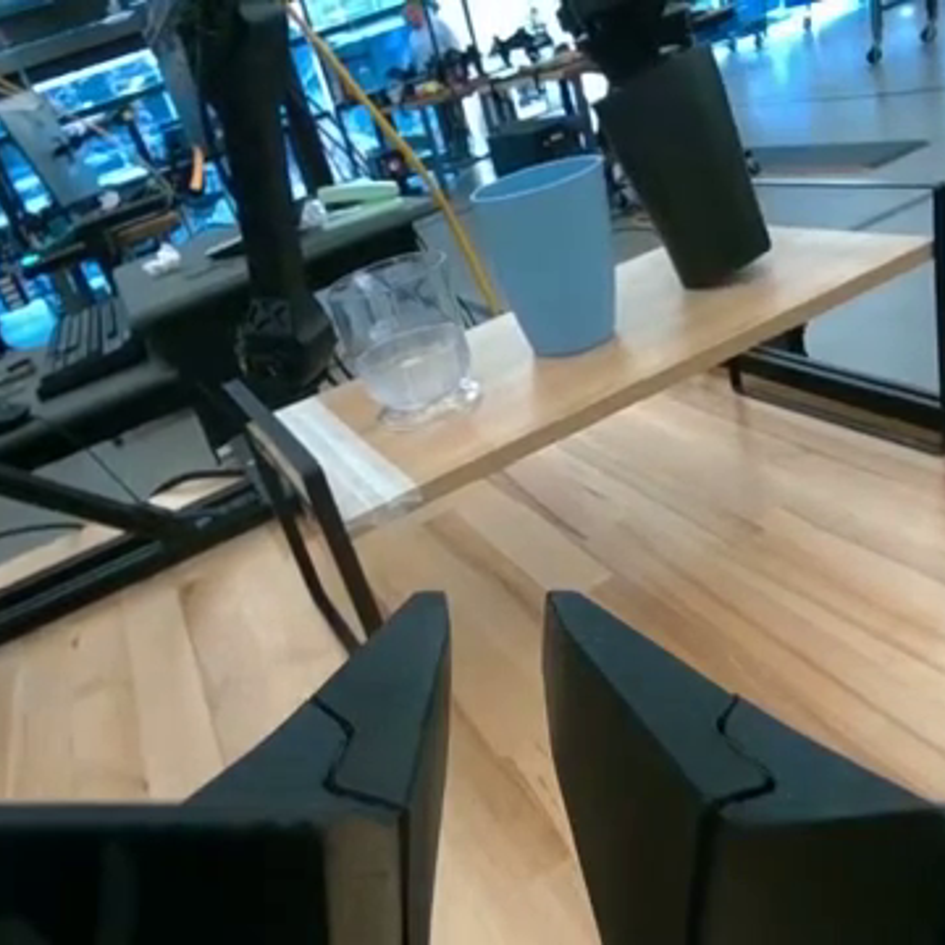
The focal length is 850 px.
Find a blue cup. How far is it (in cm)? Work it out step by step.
Location: (542, 208)
Edges: (534, 165), (561, 355)
Size in the image = √((561 − 534)² + (355 − 165)²) = 192 px
True size ≈ 11.4 cm
Depth = focal length × true size / size in the image = 850 × 11.4 / 192 = 50.5 cm
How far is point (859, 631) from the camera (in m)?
0.455
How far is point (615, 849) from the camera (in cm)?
8.0
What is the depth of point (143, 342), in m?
1.139
